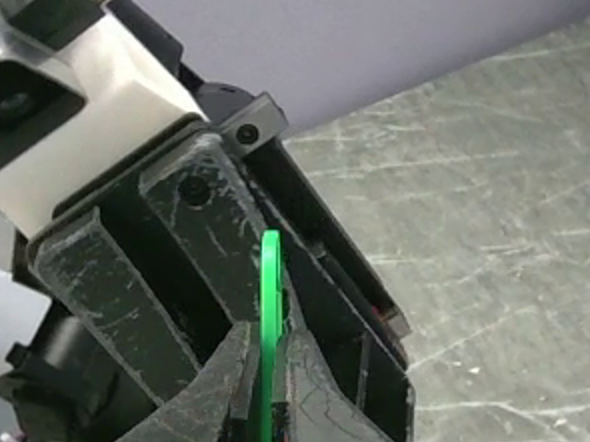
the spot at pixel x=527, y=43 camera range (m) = 0.736
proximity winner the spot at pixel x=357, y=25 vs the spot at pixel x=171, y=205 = spot at pixel x=171, y=205
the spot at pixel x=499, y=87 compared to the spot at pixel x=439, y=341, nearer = spot at pixel x=439, y=341
